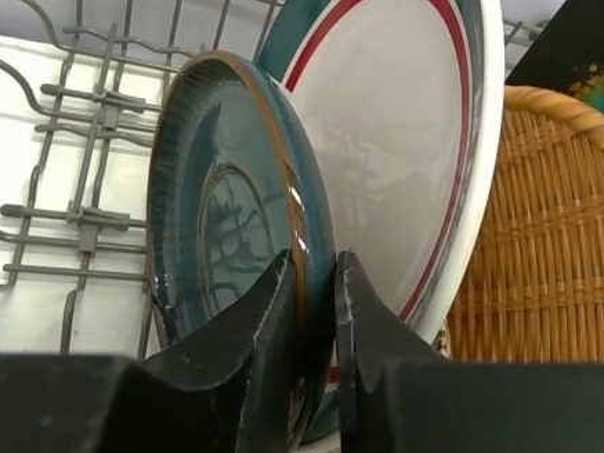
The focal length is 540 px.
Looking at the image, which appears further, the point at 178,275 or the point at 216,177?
the point at 178,275

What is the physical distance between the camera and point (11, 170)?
288 millimetres

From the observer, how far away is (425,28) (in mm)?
166

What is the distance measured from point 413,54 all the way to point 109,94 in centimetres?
21.1

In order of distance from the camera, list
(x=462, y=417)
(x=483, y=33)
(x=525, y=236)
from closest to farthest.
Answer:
(x=462, y=417), (x=483, y=33), (x=525, y=236)

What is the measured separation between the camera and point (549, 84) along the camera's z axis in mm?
199

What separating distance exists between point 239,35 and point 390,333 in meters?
0.325

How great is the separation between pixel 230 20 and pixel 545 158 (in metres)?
0.247

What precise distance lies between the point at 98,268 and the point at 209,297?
82 mm

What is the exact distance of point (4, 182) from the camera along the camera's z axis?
0.283m

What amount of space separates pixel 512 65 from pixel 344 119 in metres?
0.276

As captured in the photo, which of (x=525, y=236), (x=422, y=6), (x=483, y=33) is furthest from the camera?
(x=525, y=236)

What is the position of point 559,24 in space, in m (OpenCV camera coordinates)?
(0.096, -0.075, 0.192)

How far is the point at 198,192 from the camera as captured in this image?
218mm

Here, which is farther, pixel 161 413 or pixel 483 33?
pixel 483 33

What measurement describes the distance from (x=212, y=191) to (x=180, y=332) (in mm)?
63

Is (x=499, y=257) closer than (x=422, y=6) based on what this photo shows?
No

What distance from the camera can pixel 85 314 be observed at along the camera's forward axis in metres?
0.256

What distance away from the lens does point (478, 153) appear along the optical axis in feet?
0.391

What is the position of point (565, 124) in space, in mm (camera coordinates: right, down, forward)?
(91, -35, 179)

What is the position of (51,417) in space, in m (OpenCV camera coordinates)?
(-0.015, 0.011, 0.033)

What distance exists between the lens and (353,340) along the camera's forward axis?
86 millimetres

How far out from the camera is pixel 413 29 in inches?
6.73
